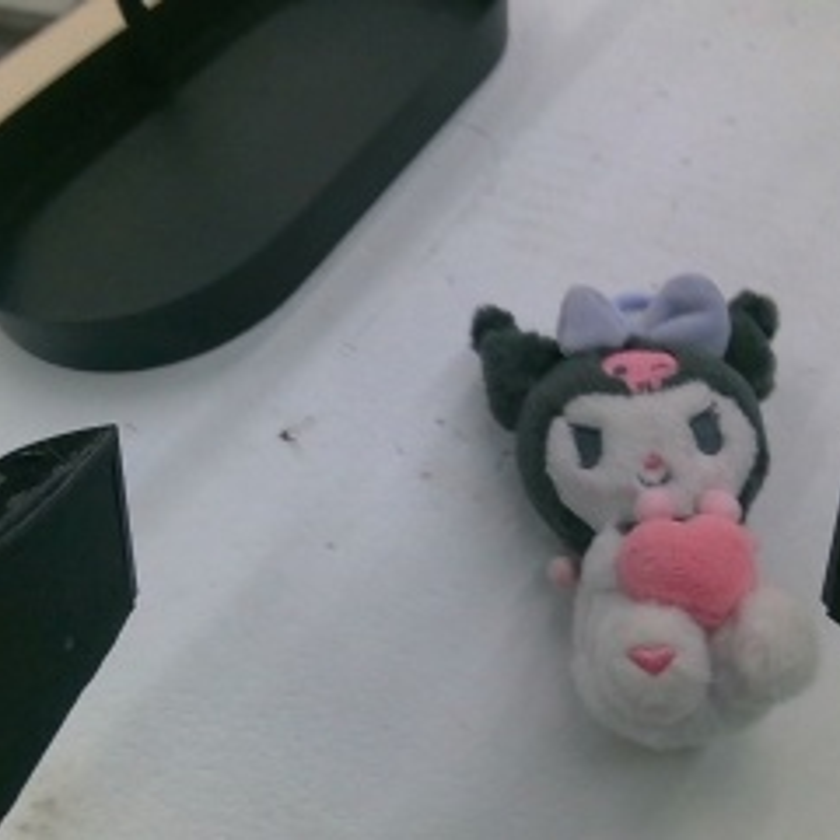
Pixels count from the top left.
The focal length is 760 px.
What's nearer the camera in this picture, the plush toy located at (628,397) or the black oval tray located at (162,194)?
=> The plush toy
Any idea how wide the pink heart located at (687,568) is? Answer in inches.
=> 1.1 inches
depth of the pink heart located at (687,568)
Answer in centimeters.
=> 16.3 centimeters
